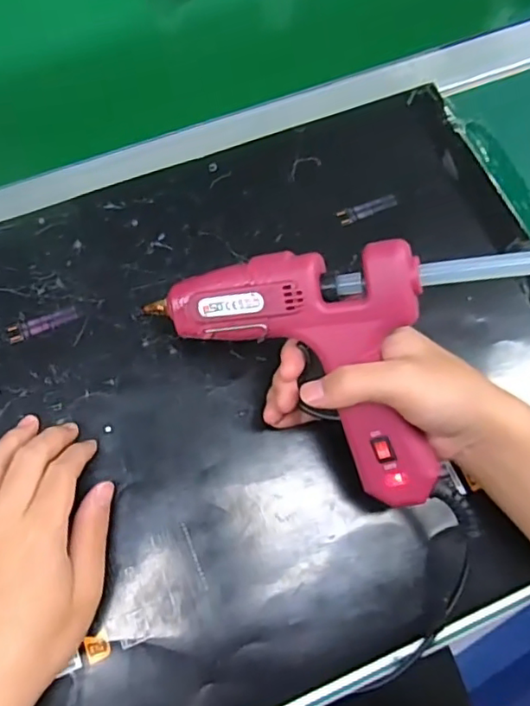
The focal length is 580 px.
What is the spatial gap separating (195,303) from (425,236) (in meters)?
0.202

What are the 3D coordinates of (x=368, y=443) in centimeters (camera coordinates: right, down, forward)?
(5.7, 5.0, 34.2)

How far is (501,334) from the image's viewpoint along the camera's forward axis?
1.408 feet

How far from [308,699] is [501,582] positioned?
0.443 ft

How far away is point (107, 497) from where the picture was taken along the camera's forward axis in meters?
0.340

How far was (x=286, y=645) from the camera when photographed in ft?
1.165

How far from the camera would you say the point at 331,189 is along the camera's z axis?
17.71 inches

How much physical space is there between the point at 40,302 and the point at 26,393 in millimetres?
65

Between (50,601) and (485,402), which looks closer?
(50,601)

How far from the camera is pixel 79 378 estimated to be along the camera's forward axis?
38.3 cm

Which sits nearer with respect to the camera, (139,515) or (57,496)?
(57,496)

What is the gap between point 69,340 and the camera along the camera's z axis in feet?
1.279

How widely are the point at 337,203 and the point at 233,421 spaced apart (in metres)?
0.187

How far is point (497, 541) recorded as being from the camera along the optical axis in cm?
38.7

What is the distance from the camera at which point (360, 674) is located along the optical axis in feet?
1.175

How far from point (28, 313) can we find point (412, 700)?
44.7 cm

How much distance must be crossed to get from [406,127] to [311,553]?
331mm

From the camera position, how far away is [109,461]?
0.369 m

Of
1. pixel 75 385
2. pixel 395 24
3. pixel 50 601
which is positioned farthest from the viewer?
pixel 395 24

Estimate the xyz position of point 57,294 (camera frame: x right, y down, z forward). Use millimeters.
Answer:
(-147, -42, 397)

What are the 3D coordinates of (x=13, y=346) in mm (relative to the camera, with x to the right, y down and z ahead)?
(-174, -5, 386)

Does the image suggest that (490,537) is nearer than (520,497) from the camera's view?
No

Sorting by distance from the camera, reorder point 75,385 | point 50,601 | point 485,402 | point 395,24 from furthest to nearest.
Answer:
1. point 395,24
2. point 75,385
3. point 485,402
4. point 50,601
